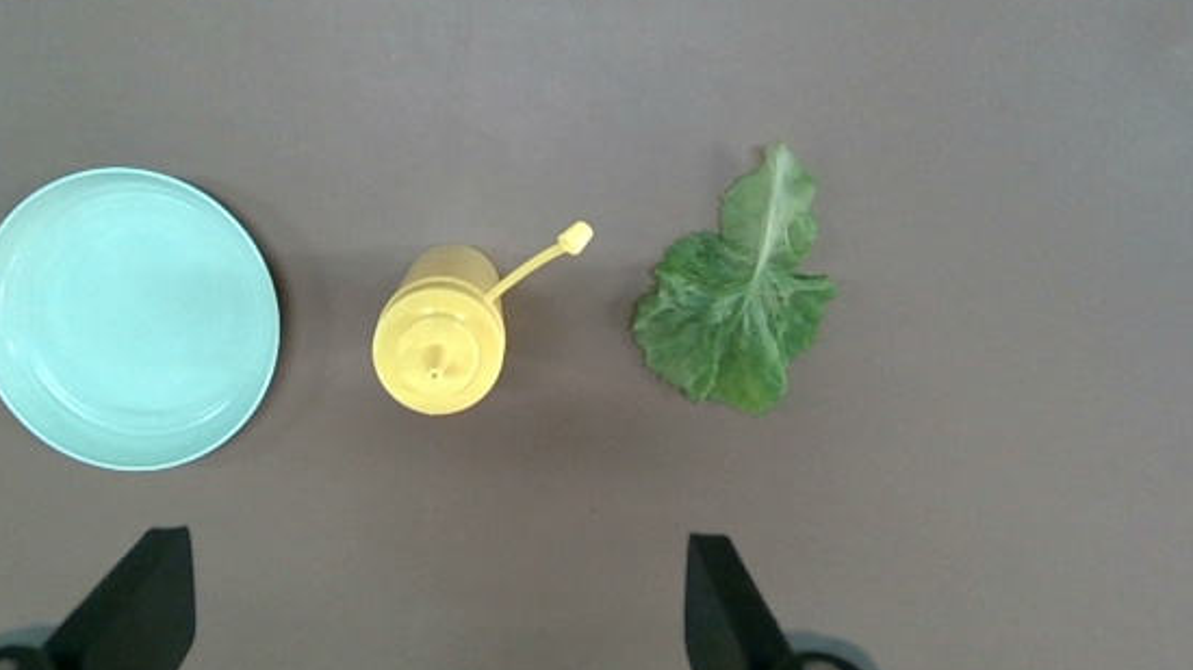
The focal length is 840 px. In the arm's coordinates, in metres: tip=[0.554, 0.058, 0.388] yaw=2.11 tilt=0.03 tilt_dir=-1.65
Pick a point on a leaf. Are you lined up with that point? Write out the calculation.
Leaf: at (723, 321)
Going straight down, the gripper lands at: (488, 326)
Gap right in the picture ≈ 0.146 m
Gap up in the picture ≈ -0.025 m
Picture right, in the arm's axes = (cos(yaw), sin(yaw)) = (cos(2.11), sin(2.11)) = (-0.513, 0.858)
Picture up, in the arm's axes = (-sin(yaw), cos(yaw)) = (-0.858, -0.513)
Move = gap right · picture right + gap up · picture up = 0.146 · (-0.513, 0.858) + (-0.025) · (-0.858, -0.513) = (-0.053, 0.138) m
Goal = tip + move = (0.554, 0.058) + (-0.053, 0.138) = (0.501, 0.196) m
Length of the move = √((-0.053)² + 0.138²) = 0.148 m
Lined up (within 0.02 m)? 0.148 ≥ 0.02, so no
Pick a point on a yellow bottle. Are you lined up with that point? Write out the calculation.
Yellow bottle: at (439, 337)
Going straight down, the gripper lands at: (488, 326)
Gap right in the picture ≈ -0.023 m
Gap up in the picture ≈ -0.003 m
Picture right, in the arm's axes = (cos(yaw), sin(yaw)) = (cos(2.11), sin(2.11)) = (-0.513, 0.858)
Picture up, in the arm's axes = (-sin(yaw), cos(yaw)) = (-0.858, -0.513)
Move = gap right · picture right + gap up · picture up = -0.023 · (-0.513, 0.858) + (-0.003) · (-0.858, -0.513) = (0.014, -0.018) m
Goal = tip + move = (0.554, 0.058) + (0.014, -0.018) = (0.568, 0.040) m
Length of the move = √(0.014² + (-0.018)²) = 0.023 m
Lined up (within 0.02 m)? 0.023 ≥ 0.02, so no
